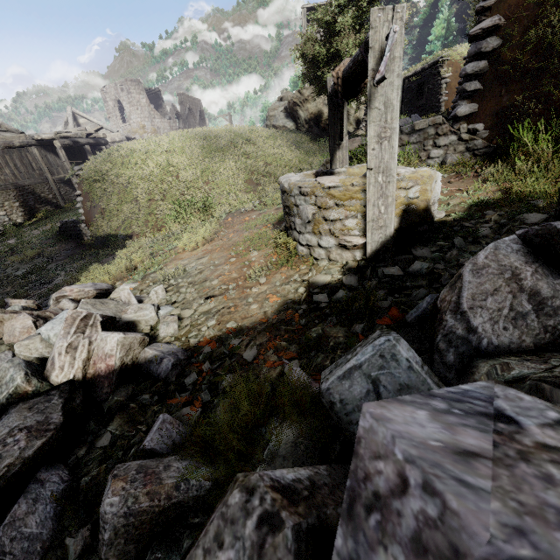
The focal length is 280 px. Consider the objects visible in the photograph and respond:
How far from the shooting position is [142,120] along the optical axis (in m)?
34.2

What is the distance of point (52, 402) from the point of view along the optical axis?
2.12 meters

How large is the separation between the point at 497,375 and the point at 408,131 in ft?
17.6

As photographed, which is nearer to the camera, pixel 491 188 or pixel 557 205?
pixel 557 205

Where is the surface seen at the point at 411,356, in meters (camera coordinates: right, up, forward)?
(0.55, -0.32, 1.17)

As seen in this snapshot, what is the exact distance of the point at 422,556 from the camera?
0.38 m

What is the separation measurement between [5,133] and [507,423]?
2869cm

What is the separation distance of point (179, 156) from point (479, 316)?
10.5m

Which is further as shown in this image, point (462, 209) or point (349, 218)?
point (462, 209)

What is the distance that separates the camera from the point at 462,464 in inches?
17.3

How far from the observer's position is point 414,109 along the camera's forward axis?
17.4m

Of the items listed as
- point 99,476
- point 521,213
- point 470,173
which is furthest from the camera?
point 470,173

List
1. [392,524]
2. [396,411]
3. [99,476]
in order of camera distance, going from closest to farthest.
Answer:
[392,524]
[396,411]
[99,476]

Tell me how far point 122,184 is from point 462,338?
12.0 meters

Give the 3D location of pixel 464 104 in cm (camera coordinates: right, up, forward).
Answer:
(313, 298, 476)

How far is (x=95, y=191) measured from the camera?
37.7 feet

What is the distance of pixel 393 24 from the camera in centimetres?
224

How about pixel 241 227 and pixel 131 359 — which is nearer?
pixel 131 359

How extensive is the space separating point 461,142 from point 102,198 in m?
11.7

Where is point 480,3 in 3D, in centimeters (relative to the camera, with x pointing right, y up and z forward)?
(313, 432, 437)

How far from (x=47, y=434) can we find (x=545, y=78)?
23.5 feet

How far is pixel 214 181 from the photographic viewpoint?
28.9 feet

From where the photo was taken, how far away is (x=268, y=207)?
6.76 m
